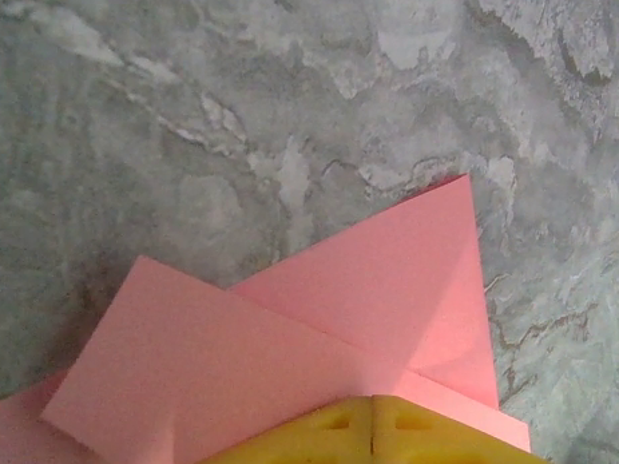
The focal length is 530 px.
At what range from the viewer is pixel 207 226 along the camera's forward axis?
0.068 metres

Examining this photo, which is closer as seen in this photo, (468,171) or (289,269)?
(289,269)

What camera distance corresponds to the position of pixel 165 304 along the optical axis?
0.064m

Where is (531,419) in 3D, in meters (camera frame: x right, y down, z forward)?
(0.068, 0.057, 0.154)

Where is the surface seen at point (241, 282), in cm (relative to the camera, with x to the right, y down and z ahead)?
(-0.9, 0.7, 7.3)

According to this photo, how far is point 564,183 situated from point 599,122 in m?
0.027

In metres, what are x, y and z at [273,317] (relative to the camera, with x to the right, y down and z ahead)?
(-0.005, 0.012, 0.075)

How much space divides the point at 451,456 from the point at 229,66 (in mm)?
59

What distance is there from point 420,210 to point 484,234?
0.026 metres

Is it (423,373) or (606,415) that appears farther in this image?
(606,415)

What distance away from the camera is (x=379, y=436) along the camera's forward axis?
74mm

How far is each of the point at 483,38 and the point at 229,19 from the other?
59 mm

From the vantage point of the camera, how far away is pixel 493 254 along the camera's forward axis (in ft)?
0.391

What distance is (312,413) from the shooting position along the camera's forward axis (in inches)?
3.26

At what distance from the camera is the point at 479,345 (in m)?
0.121

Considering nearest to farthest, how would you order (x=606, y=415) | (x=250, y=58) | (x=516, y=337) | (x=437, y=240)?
(x=250, y=58) → (x=437, y=240) → (x=516, y=337) → (x=606, y=415)

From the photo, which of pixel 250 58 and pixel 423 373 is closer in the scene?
pixel 250 58

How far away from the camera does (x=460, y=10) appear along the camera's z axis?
94 millimetres

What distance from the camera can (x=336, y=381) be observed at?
0.281 ft

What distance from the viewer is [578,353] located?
0.172 m

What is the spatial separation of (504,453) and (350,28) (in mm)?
64

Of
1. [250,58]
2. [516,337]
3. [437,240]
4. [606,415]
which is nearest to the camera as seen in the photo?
[250,58]
